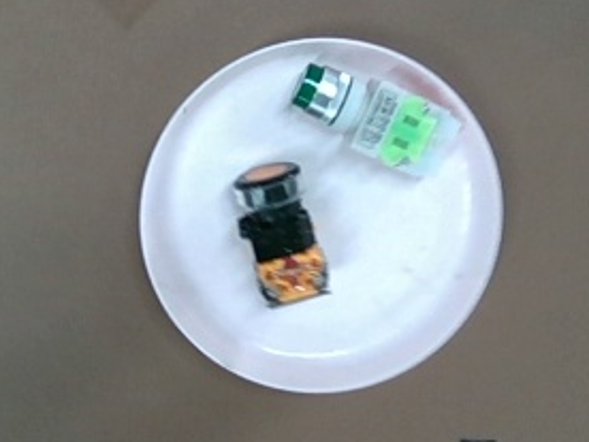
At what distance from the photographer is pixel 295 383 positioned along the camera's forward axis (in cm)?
45.1

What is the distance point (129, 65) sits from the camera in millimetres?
416

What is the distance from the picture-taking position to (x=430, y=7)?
42.4 centimetres

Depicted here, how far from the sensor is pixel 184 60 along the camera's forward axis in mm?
418

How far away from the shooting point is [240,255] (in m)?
0.44

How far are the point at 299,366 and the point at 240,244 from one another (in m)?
0.07

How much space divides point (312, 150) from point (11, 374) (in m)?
0.20

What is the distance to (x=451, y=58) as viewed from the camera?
0.43 m

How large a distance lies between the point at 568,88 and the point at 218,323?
22.5 cm

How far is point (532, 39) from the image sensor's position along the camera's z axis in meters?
0.43

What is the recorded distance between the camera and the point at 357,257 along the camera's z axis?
448mm

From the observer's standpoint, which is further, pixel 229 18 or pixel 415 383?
pixel 415 383

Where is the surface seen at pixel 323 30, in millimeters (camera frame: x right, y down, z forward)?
(15, -98, 421)

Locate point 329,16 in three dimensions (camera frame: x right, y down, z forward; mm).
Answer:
(18, -106, 420)

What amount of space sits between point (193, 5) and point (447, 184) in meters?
0.16

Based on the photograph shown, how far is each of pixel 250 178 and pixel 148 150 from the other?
57mm

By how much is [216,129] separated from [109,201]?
0.07 m

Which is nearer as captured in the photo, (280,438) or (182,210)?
(182,210)

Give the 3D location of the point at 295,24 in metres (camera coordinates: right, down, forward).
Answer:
(0.000, -0.101, 0.419)

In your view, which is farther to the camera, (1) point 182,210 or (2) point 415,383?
(2) point 415,383

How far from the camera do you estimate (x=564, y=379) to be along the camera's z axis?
47.8cm
